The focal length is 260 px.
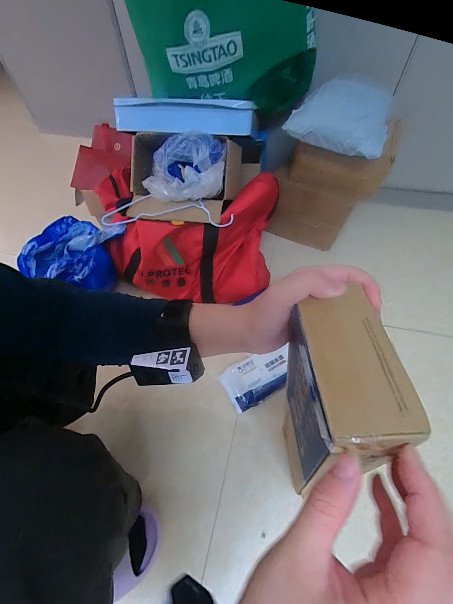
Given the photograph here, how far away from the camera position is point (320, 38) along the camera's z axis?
1.687 ft

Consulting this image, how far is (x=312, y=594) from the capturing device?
125 mm

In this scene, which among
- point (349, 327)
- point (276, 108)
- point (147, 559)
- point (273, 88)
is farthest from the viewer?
point (276, 108)

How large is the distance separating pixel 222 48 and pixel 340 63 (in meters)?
0.26

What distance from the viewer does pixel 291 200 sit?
75.3 cm

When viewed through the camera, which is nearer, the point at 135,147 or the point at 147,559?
the point at 147,559

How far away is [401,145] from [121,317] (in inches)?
35.49

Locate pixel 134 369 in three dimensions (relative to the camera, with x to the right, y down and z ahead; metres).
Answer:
(-0.089, 0.066, 0.250)

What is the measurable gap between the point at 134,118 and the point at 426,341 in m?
0.93

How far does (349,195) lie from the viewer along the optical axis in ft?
2.21

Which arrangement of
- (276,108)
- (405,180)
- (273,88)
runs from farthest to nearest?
1. (405,180)
2. (276,108)
3. (273,88)

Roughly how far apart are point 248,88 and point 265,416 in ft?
2.48

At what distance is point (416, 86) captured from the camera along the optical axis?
0.60 metres

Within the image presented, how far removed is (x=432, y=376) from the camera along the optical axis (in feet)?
2.01

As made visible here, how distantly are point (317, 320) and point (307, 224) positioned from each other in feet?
2.11

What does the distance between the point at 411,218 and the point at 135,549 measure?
1143 millimetres

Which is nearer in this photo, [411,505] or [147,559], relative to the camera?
[411,505]

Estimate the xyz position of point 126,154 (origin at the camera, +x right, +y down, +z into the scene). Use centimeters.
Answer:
(-38.4, -56.7, 99.7)

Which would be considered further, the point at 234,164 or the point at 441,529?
the point at 234,164

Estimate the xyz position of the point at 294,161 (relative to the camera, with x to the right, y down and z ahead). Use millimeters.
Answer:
(172, -355, 655)

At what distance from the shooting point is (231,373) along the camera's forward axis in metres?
0.61

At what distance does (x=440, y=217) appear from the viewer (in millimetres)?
843

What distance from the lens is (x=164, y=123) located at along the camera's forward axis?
642 mm
